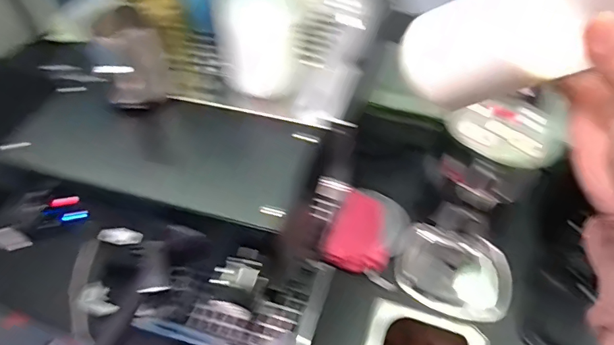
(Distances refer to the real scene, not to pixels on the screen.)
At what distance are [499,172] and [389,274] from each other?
25.6 centimetres

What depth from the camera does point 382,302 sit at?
71.5 centimetres

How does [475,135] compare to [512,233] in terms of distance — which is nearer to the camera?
[475,135]

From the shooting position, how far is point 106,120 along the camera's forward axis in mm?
483

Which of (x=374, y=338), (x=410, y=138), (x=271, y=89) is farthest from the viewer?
(x=410, y=138)

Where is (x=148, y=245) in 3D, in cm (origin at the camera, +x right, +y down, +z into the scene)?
(-14.6, 6.7, 41.9)

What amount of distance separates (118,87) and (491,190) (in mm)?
487

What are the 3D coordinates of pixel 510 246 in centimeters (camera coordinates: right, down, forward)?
(34.8, 12.7, 77.5)

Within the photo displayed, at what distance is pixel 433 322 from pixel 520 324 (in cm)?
15.4

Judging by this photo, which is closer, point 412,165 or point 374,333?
point 374,333

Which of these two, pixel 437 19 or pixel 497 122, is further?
pixel 497 122

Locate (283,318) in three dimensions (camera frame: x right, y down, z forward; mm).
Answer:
(-32, 200, 621)

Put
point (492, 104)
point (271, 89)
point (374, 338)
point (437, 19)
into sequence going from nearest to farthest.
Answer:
1. point (437, 19)
2. point (271, 89)
3. point (492, 104)
4. point (374, 338)

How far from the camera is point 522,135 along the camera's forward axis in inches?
21.82

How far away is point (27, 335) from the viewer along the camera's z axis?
1.359 meters

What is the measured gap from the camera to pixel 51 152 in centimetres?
46.4

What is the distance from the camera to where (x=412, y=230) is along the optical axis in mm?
795

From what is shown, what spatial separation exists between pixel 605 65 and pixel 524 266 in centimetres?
59.4

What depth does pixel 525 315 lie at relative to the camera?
28.64 inches

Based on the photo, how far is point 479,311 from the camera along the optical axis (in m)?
0.728

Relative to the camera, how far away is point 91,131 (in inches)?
18.79

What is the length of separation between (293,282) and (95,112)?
340 millimetres

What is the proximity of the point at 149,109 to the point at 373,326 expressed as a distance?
45.5 centimetres
